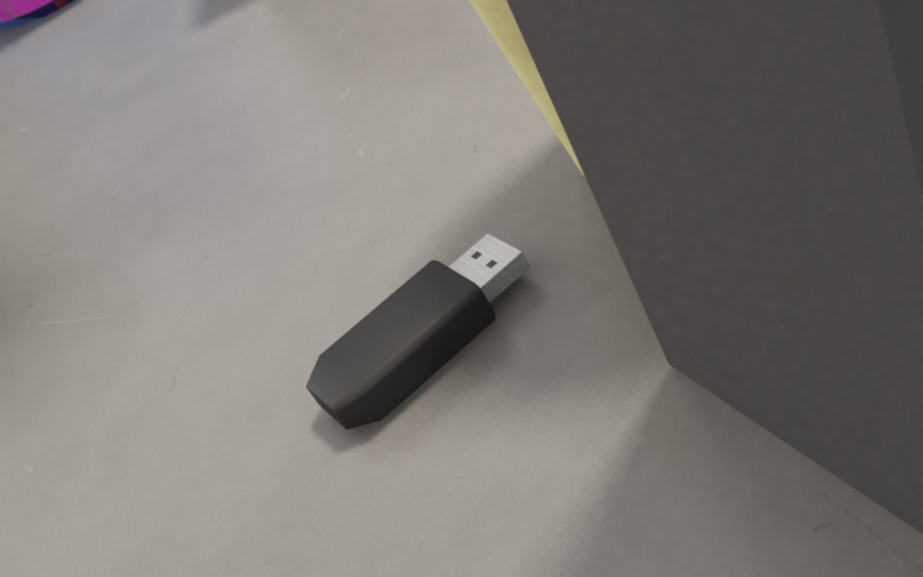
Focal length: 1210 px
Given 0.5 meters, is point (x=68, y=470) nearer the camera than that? yes
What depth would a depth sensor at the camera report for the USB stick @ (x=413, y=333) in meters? 0.227
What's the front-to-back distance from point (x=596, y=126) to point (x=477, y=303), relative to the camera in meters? 0.064
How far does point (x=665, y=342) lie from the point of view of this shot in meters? 0.202
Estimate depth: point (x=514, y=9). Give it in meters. 0.163
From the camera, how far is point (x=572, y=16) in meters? 0.150
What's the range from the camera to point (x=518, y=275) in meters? 0.238
